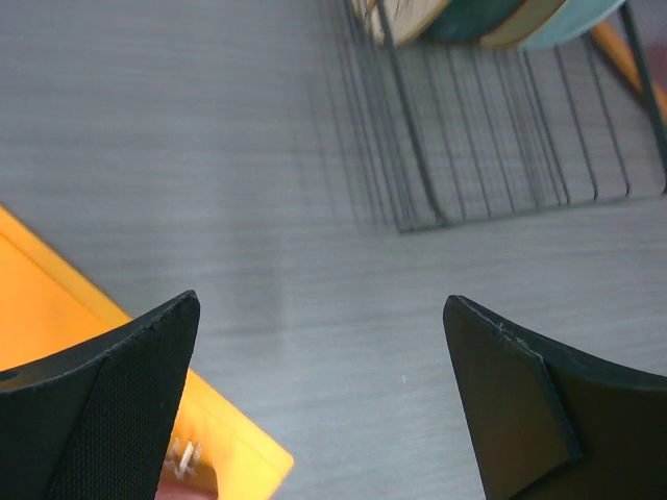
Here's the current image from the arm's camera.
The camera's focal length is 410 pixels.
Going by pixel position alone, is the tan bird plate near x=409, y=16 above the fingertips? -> yes
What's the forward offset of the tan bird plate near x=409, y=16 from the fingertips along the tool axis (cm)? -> 27.9
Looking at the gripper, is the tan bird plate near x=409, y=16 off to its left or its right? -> right
